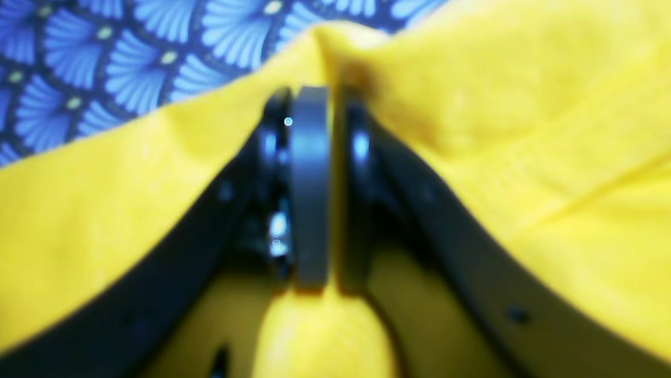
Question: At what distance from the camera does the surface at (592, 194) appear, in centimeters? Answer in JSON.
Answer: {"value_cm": 11.3}

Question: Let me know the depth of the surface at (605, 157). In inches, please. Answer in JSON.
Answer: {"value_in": 4.4}

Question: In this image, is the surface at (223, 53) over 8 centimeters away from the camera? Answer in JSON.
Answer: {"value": true}

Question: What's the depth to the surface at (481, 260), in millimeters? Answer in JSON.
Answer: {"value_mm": 69}

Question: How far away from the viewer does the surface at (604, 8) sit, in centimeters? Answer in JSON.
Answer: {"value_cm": 11.5}

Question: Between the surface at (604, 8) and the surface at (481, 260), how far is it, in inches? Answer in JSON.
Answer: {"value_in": 3.3}

